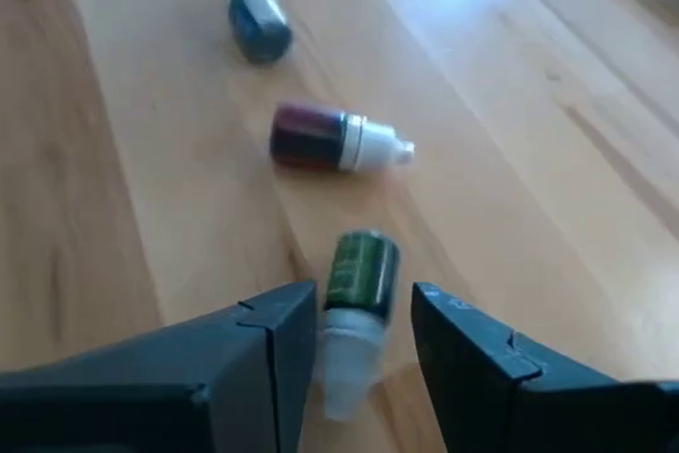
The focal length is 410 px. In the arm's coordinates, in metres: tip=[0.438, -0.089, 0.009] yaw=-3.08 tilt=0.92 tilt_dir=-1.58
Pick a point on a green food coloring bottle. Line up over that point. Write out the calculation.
Green food coloring bottle: at (362, 279)
Spot straight below the gripper: (370, 296)
Gap right in the picture ≈ -0.002 m
Gap up in the picture ≈ 0.003 m
Picture right, in the arm's axes = (cos(yaw), sin(yaw)) = (cos(-3.08), sin(-3.08)) = (-0.998, -0.062)
Picture up, in the arm's axes = (-sin(yaw), cos(yaw)) = (0.062, -0.998)
Move = gap right * picture right + gap up * picture up = -0.002 * (-0.998, -0.062) + 0.003 * (0.062, -0.998) = (0.002, -0.003) m
Goal = tip + move = (0.438, -0.089) + (0.002, -0.003) = (0.440, -0.092) m
Length of the move = sqrt(0.002^2 + (-0.003)^2) = 0.004 m
Lined up before moving (within 0.02 m)? 0.004 < 0.02, so yes
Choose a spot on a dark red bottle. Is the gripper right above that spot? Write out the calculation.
Dark red bottle: at (321, 136)
Spot straight below the gripper: (370, 296)
Gap right in the picture ≈ -0.014 m
Gap up in the picture ≈ 0.053 m
Picture right, in the arm's axes = (cos(yaw), sin(yaw)) = (cos(-3.08), sin(-3.08)) = (-0.998, -0.062)
Picture up, in the arm's axes = (-sin(yaw), cos(yaw)) = (0.062, -0.998)
Move = gap right * picture right + gap up * picture up = -0.014 * (-0.998, -0.062) + 0.053 * (0.062, -0.998) = (0.017, -0.052) m
Goal = tip + move = (0.438, -0.089) + (0.017, -0.052) = (0.455, -0.141) m
Length of the move = sqrt(0.017^2 + (-0.052)^2) = 0.055 m
Lined up (within 0.02 m)? 0.055 >= 0.02, so no
